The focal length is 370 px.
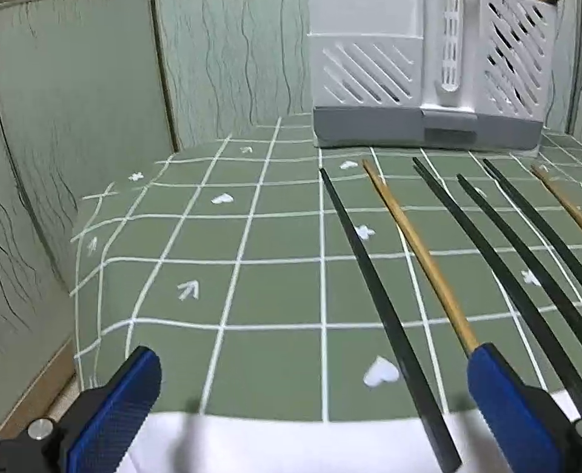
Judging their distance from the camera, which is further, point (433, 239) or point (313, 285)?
point (433, 239)

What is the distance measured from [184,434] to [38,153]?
620mm

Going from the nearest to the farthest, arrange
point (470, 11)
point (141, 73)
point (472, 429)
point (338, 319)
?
point (472, 429)
point (338, 319)
point (470, 11)
point (141, 73)

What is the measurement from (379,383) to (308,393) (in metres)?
0.03

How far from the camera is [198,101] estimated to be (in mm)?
827

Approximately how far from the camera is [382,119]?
326mm

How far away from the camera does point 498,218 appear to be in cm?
22.6

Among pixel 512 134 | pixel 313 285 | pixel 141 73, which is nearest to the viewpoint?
pixel 313 285

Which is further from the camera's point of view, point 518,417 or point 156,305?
point 156,305

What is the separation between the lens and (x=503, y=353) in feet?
0.47

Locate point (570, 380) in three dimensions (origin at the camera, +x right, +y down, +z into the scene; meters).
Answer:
(0.124, 0.064, 0.122)

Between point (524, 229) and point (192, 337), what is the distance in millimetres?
216

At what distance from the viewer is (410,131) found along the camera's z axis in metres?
0.33

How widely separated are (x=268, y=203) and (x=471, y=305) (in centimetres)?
15.6

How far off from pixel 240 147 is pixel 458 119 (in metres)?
0.21

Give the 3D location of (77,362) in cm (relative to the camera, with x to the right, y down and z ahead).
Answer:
(-15.6, 8.9, 22.7)

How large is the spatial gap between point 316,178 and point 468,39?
195 mm

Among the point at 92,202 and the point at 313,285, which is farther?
the point at 92,202

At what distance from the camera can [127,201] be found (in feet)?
0.94

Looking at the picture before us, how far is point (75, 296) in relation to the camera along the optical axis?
0.24 metres

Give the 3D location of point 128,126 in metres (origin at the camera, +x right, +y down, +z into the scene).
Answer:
(-0.364, -0.246, 0.752)

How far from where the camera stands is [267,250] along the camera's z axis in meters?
0.22

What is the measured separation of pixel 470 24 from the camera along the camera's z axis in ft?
0.88
